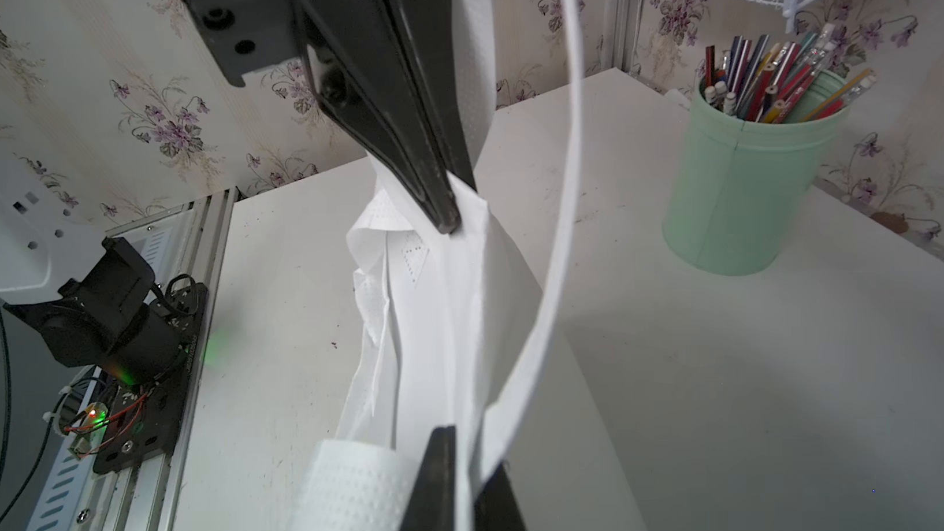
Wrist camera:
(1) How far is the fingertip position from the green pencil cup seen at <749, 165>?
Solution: About 32.7cm
